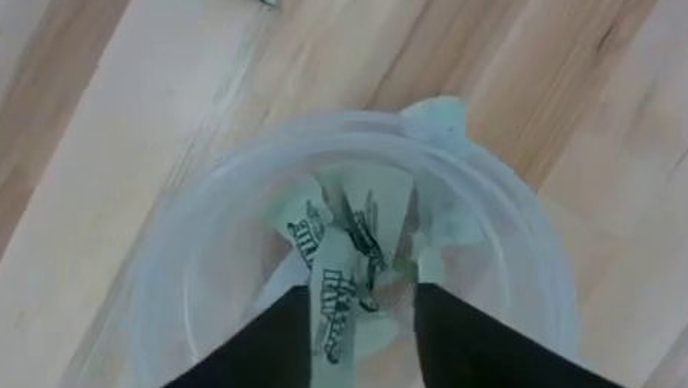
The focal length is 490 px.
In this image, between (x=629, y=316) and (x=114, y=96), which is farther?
(x=629, y=316)

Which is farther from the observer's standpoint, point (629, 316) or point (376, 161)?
point (629, 316)

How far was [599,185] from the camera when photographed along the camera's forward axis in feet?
0.668

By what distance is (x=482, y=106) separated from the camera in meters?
0.198

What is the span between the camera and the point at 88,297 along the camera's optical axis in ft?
0.640

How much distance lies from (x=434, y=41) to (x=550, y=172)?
0.070 metres

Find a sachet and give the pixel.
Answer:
[335,308]

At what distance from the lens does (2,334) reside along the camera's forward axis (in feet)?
0.637

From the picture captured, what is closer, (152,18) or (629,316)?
(152,18)

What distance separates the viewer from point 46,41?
185mm

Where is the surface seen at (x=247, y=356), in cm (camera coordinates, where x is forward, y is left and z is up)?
(6.7, 1.4, -2.3)

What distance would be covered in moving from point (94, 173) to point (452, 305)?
0.516 feet

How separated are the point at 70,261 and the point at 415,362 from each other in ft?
0.491

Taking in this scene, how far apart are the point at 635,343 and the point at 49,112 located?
0.853 feet

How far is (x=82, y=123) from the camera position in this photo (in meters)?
0.189

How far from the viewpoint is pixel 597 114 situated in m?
0.201

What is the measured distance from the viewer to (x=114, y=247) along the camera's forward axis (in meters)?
0.194

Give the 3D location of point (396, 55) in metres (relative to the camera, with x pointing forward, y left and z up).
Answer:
(0.194, -0.020, 0.053)
